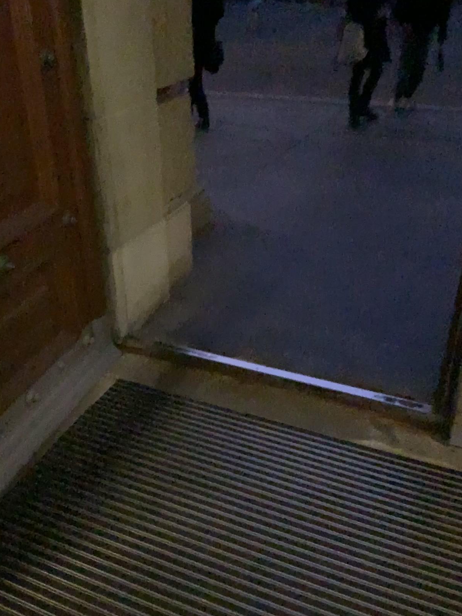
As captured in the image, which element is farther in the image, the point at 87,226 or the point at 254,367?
the point at 254,367

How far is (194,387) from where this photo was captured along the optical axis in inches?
98.4

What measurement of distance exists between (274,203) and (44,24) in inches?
110

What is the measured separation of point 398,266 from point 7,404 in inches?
92.6

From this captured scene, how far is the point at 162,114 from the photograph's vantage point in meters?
2.72

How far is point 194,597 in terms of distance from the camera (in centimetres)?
165

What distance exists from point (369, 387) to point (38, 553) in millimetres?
1340

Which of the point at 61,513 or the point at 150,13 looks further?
the point at 150,13

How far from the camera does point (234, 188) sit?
4824 millimetres

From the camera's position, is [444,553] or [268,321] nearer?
[444,553]

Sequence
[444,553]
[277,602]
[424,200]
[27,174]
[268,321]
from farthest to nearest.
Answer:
[424,200] > [268,321] > [27,174] > [444,553] > [277,602]

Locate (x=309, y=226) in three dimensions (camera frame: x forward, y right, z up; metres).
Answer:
(4.11, 0.52, 0.55)

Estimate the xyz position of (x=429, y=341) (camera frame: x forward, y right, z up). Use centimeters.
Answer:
(277, 90, -15)

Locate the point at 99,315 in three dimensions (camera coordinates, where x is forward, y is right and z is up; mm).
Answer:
(2539, -548, -30)

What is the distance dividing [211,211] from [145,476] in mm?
2612

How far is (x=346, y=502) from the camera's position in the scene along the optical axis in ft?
6.43

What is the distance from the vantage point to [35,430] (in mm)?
2121

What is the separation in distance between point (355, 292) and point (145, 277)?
1.13 metres

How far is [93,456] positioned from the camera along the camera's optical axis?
2.15 metres

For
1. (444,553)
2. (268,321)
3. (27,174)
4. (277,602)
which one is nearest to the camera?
(277,602)

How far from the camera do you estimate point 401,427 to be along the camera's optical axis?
7.40 feet

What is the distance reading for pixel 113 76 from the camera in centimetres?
228

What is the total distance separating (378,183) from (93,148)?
3160 millimetres
